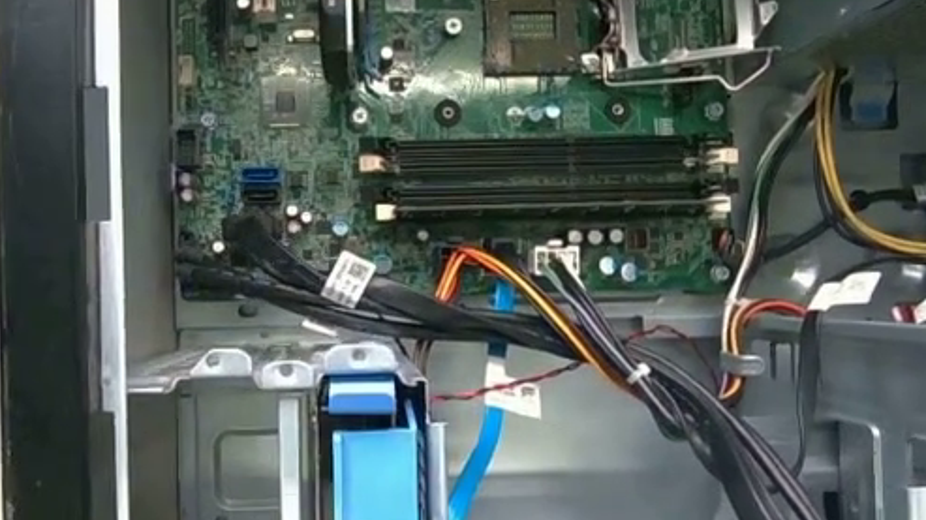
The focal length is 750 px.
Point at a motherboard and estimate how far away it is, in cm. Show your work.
Pixel: (402, 34)
Edge pixels: (177, 56), (686, 56)
Size in the image = 686 - 177 = 509 px
Actual size ≈ 21.8 cm
Distance = focal length * actual size / size in the image = 750 * 21.8 / 509 = 32.1 cm
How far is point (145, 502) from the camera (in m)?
0.275
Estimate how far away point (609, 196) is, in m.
0.317
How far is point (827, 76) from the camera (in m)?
0.318
